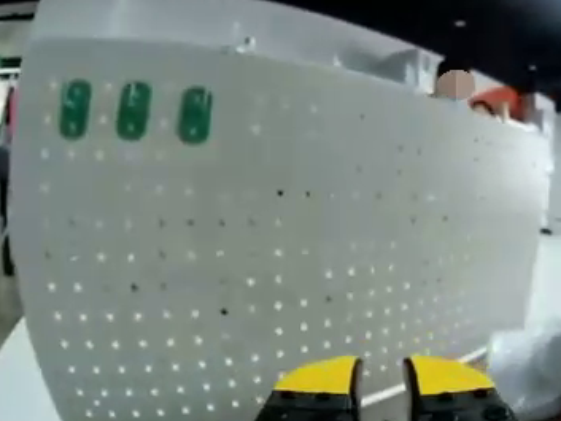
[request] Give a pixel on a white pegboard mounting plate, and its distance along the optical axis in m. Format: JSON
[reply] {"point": [293, 239], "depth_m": 0.30}
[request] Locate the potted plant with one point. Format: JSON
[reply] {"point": null}
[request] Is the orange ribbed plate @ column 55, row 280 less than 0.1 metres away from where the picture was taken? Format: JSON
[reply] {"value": null}
